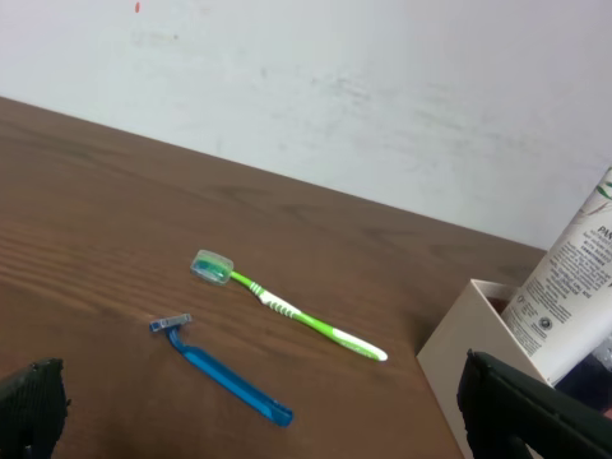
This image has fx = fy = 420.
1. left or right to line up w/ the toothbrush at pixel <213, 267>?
left
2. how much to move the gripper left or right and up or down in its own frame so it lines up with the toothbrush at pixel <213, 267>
left by 3.6 centimetres, down by 12.3 centimetres
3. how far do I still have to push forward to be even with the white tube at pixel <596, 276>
around 13.0 centimetres
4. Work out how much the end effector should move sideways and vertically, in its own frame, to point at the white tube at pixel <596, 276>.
right by 19.8 centimetres, down by 5.5 centimetres
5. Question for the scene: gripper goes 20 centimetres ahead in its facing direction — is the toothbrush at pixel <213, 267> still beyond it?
yes
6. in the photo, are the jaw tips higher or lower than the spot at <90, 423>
higher
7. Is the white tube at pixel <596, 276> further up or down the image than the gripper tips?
up
